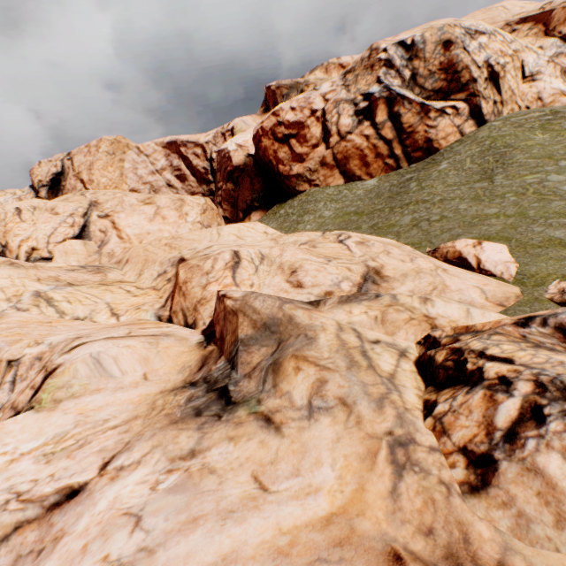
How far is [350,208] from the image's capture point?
28125 mm

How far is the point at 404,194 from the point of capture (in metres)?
25.0

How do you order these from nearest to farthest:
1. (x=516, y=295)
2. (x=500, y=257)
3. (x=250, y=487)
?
(x=250, y=487)
(x=516, y=295)
(x=500, y=257)

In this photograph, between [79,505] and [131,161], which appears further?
[131,161]

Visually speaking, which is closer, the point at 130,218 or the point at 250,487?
the point at 250,487

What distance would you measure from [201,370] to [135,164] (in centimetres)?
6472

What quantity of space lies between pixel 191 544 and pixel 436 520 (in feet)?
9.03

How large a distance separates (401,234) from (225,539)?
1885 cm

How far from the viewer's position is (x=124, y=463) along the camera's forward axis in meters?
4.98

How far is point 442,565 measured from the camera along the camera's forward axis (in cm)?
274

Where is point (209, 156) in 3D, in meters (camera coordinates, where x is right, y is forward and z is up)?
(-14.05, 53.84, 23.98)

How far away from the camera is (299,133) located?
116ft

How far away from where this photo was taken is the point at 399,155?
32.1 metres

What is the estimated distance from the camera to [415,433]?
14.2 ft

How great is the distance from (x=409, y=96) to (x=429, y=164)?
330 inches

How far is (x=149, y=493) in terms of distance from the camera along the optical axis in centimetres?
414

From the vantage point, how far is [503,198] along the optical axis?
1758cm

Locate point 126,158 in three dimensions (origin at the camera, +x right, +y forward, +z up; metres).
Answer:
(-33.21, 60.22, 26.44)

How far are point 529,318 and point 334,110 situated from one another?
34.5m

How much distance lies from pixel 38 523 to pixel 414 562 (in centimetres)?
522

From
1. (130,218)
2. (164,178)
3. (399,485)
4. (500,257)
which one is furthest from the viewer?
(164,178)

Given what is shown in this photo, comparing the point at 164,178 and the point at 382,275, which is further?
the point at 164,178

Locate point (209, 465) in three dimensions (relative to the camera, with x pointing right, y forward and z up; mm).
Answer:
(-1231, 4719, -3045)
